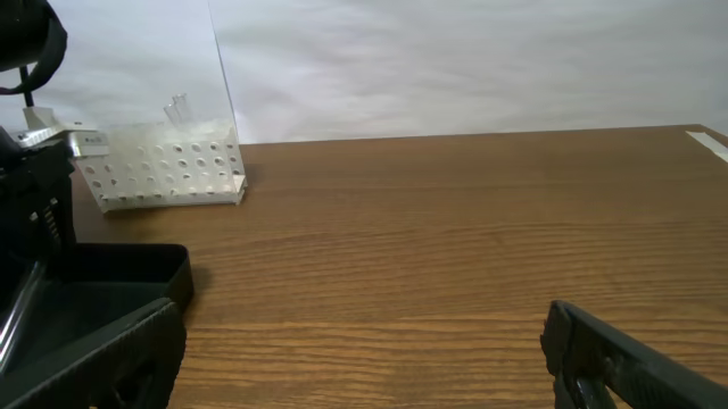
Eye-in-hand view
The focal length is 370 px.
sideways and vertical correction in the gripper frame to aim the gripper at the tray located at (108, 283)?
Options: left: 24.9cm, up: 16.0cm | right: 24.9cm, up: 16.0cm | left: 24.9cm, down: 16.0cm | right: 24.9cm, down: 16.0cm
left: 24.9cm, down: 16.0cm
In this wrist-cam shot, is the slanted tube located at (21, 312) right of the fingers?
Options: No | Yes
No
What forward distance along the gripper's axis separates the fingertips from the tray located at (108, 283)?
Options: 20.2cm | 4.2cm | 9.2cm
20.2cm
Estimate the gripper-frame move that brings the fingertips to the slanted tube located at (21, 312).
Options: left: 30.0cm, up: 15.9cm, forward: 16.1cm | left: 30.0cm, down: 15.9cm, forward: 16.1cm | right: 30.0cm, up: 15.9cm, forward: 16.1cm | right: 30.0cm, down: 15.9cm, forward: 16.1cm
left: 30.0cm, down: 15.9cm, forward: 16.1cm
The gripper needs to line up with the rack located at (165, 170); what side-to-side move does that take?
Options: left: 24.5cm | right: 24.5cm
left: 24.5cm
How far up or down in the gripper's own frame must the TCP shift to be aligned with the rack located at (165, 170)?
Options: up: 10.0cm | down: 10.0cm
down: 10.0cm
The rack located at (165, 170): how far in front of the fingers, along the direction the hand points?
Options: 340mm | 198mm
340mm
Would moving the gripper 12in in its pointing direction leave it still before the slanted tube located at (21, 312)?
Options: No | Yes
No
